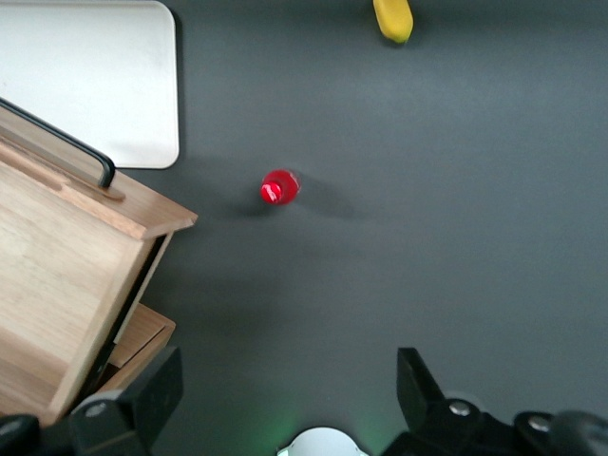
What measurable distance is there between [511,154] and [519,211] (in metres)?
0.100

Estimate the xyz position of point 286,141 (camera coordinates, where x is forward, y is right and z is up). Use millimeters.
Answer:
(627, -37, 150)

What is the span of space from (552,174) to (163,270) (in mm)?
705

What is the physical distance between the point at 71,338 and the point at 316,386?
1.441 ft

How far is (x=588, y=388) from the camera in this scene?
68.2 cm

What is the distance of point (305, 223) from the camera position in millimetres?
650

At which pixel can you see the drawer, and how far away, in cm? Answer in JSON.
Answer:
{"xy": [57, 275], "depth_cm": 41.1}

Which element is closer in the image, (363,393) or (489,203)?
(489,203)

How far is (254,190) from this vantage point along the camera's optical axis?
0.644 metres

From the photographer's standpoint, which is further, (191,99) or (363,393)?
(363,393)

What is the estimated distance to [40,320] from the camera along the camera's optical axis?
0.427 meters

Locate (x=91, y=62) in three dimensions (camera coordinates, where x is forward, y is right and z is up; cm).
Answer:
(61.6, -36.8, 28.3)

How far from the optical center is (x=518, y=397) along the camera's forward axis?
69.0 cm

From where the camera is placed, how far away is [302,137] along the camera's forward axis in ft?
2.050

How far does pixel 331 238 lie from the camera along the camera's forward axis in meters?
0.653

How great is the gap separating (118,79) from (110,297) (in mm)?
441

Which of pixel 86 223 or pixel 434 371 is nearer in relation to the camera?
pixel 86 223

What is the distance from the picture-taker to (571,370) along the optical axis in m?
0.677
